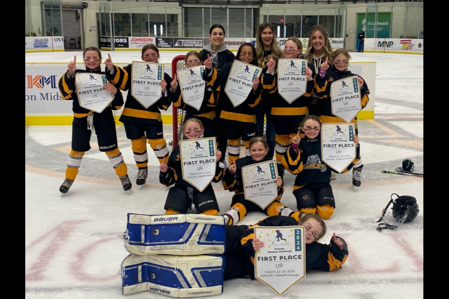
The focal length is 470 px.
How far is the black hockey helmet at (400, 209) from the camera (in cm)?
356.2
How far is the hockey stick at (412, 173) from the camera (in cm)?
501.6
